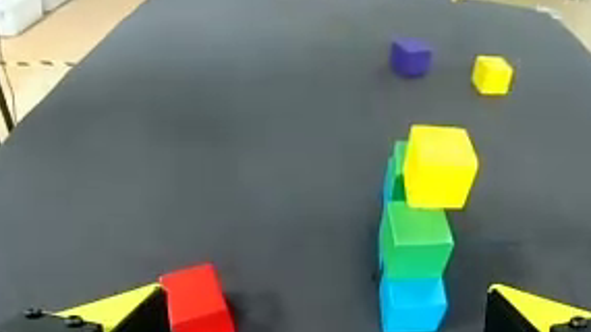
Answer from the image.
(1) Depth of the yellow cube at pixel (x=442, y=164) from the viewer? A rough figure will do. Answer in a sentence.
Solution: The image puts the yellow cube at pixel (x=442, y=164) at a depth of 20 cm.
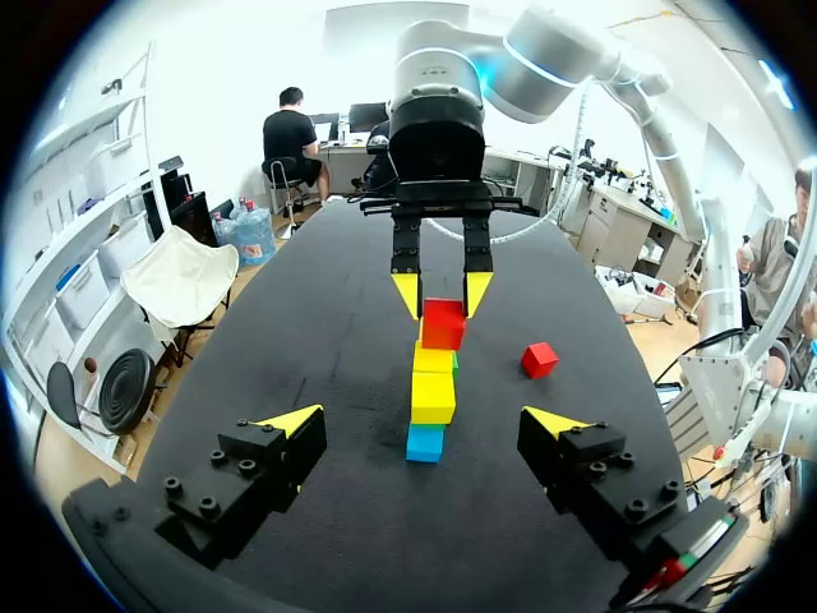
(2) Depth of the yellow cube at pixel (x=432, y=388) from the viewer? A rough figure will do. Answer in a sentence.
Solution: The image puts the yellow cube at pixel (x=432, y=388) at a depth of 19 cm.
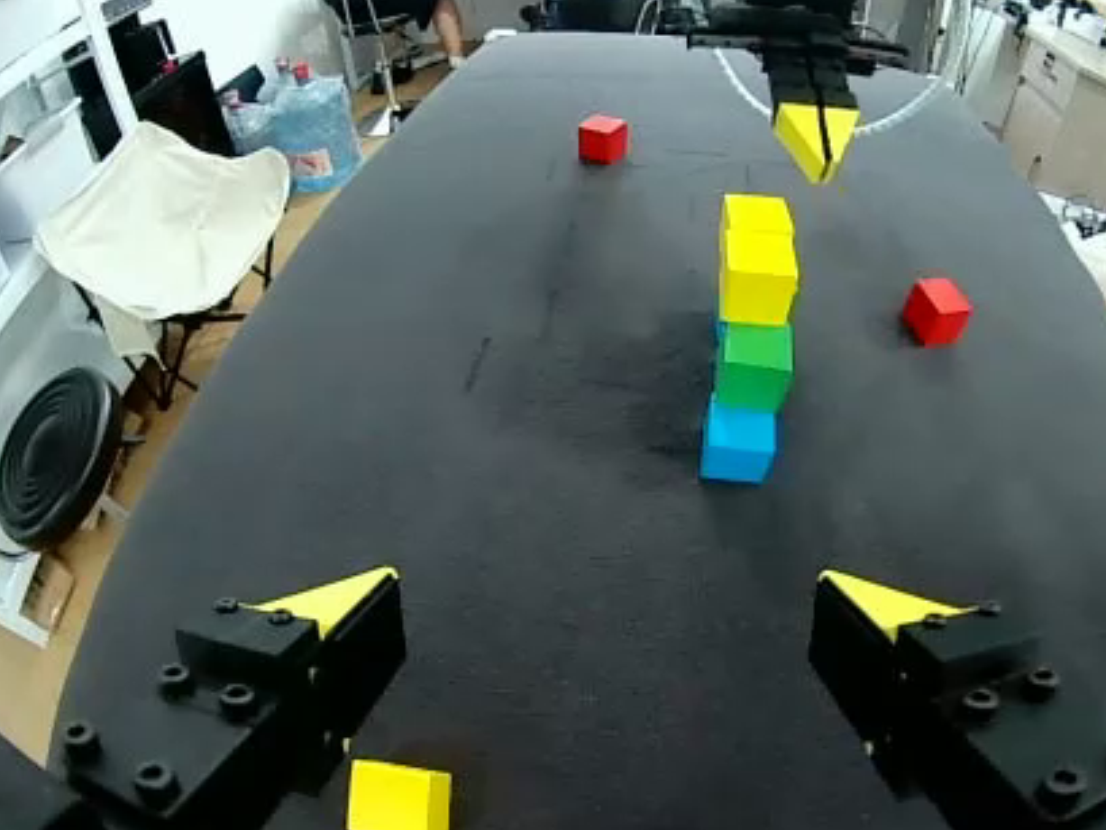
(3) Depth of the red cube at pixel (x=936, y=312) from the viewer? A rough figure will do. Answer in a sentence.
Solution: The image puts the red cube at pixel (x=936, y=312) at a depth of 30 cm.
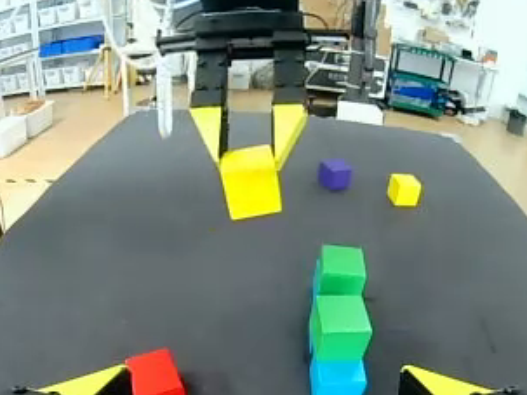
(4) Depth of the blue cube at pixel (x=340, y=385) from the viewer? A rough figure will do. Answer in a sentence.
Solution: The image puts the blue cube at pixel (x=340, y=385) at a depth of 21 cm.
